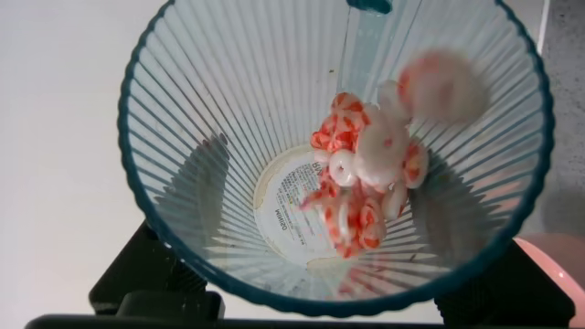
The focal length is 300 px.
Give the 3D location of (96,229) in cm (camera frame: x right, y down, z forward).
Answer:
(-23.4, 8.2, 36.0)

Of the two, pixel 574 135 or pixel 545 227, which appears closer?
pixel 574 135

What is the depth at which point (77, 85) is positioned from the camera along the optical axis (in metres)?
0.308

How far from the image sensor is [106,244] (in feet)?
1.199

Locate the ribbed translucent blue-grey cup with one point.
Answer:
[228, 109]

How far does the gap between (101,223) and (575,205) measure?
512 millimetres

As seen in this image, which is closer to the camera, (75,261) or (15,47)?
(15,47)

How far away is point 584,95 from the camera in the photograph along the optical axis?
0.238 meters

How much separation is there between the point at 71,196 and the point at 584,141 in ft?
1.721

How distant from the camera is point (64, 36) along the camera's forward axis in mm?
295

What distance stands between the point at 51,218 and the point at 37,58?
0.611 feet

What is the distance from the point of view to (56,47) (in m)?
0.298

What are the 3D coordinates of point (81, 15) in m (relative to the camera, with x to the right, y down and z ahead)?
(-0.202, -0.145, 0.288)

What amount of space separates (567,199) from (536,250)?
0.074 meters

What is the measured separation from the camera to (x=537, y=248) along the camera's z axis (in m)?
0.262

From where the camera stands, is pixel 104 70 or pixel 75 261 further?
pixel 75 261

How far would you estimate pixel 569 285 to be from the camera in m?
0.226

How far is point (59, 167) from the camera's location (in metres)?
0.337
